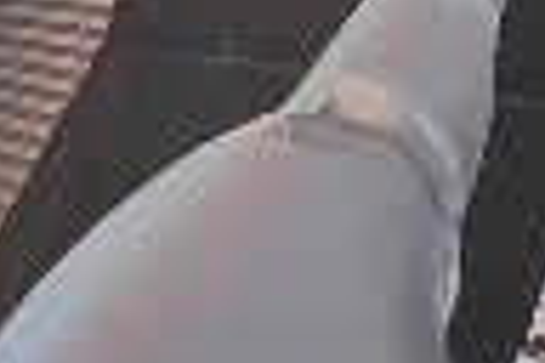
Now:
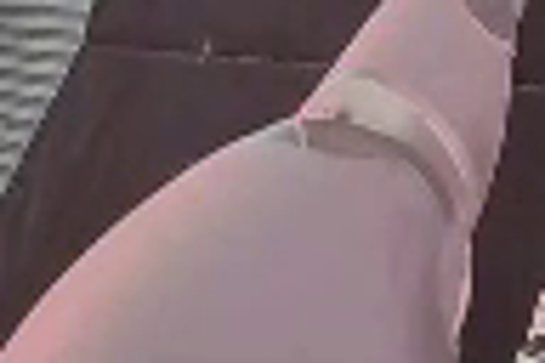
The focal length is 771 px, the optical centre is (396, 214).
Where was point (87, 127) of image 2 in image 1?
[109, 124]
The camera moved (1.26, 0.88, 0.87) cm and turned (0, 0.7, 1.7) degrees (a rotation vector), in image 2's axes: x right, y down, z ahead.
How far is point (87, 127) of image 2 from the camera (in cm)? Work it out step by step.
Match in image 1: (109, 124)
Lens distortion: too large to triangulate
Depth by eye: about 110.7 cm
